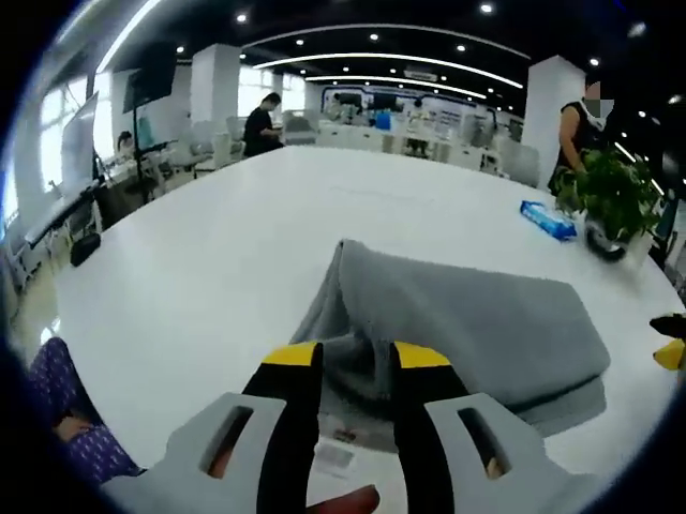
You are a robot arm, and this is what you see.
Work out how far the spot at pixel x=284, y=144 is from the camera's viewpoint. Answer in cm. Approximately 229.8 cm.
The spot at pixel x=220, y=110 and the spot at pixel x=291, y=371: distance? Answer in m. Approximately 3.933 m.
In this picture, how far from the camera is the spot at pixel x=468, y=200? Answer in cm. Approximately 51.4 cm.
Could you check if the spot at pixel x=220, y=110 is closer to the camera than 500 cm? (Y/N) Y.
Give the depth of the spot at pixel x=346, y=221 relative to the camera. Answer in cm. Approximately 36.6 cm.
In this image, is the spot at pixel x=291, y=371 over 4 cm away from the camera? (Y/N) Y.
